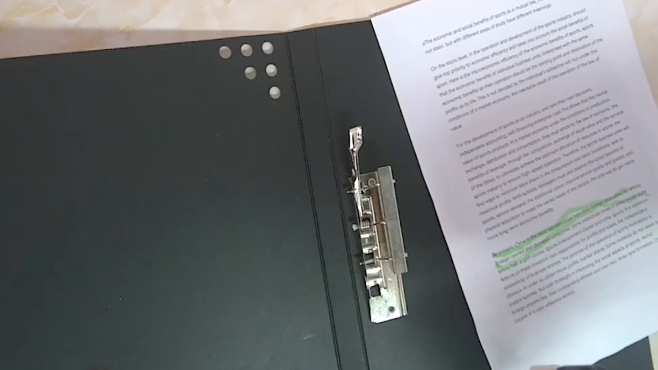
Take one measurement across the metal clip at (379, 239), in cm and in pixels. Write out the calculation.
Real size ~ 13.2 cm
Edges: (360, 127), (393, 318)
Apparent size = sqrt((393 - 360)**2 + (318 - 127)**2) = 194 px
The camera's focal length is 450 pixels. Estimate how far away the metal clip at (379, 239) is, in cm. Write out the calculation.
Depth = focal length * real size / apparent size = 450 * 13.2 / 194 = 30.6 cm
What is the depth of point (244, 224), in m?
0.314
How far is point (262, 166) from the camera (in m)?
0.317
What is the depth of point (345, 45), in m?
0.330
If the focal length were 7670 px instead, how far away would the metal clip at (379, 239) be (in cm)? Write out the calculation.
Depth = focal length * real size / apparent size = 7670 * 13.2 / 194 = 521.9 cm
